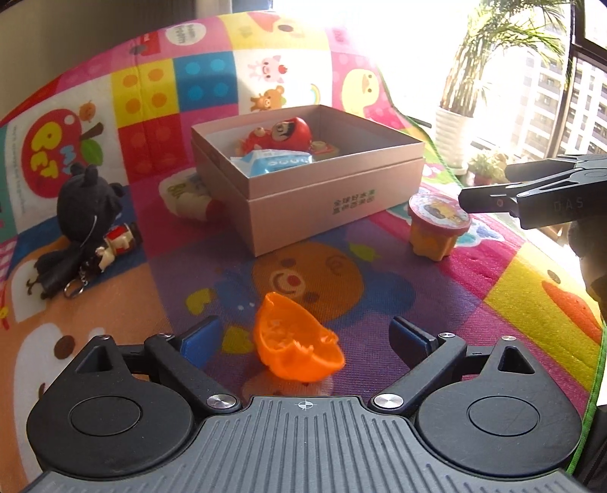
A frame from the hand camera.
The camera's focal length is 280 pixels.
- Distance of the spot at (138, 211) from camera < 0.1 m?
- No
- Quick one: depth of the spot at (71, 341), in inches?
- 5.9 in
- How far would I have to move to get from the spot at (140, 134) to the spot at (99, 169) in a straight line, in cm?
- 8.0 cm
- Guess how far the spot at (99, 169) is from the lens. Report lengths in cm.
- 32.0 cm
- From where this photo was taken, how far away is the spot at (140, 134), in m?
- 0.342 m
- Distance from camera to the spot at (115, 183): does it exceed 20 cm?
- Yes
